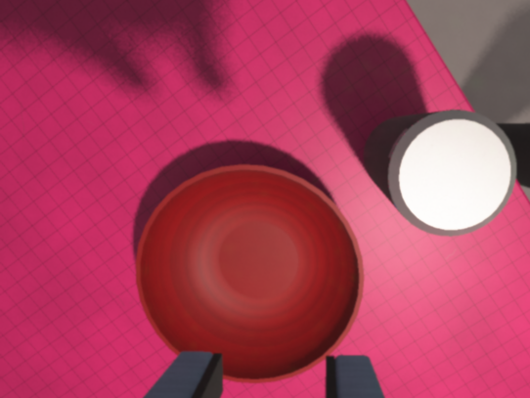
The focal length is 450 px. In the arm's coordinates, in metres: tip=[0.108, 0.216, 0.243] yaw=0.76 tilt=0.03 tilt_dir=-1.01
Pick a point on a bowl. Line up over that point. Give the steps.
Bowl: pixel (250, 272)
Where the gripper would land: (308, 207)
Gap right in the picture ≈ -0.043 m
Gap up in the picture ≈ -0.052 m
Picture right, in the arm's axes = (cos(yaw), sin(yaw)) = (cos(0.76), sin(0.76)) = (0.725, 0.689)
Picture up, in the arm's axes = (-sin(yaw), cos(yaw)) = (-0.689, 0.725)
Move = gap right × picture right + gap up × picture up = -0.043 × (0.725, 0.689) + (-0.052) × (-0.689, 0.725) = (0.005, -0.067) m
New position = tip + move = (0.108, 0.216) + (0.005, -0.067) = (0.113, 0.149) m
Distance to move = √(0.005² + (-0.067)²) = 0.067 m
Lined up already (within 0.02 m)? 0.067 ≥ 0.02, so no
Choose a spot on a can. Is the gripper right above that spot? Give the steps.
Can: pixel (442, 169)
Where the gripper would land: (308, 207)
Gap right in the picture ≈ 0.059 m
Gap up in the picture ≈ 0.038 m
Picture right, in the arm's axes = (cos(yaw), sin(yaw)) = (cos(0.76), sin(0.76)) = (0.725, 0.689)
Picture up, in the arm's axes = (-sin(yaw), cos(yaw)) = (-0.689, 0.725)
Move = gap right × picture right + gap up × picture up = 0.059 × (0.725, 0.689) + 0.038 × (-0.689, 0.725) = (0.017, 0.068) m
New position = tip + move = (0.108, 0.216) + (0.017, 0.068) = (0.125, 0.284) m
Distance to move = √(0.017² + 0.068²) = 0.070 m
Lined up (within 0.02 m)? 0.070 ≥ 0.02, so no
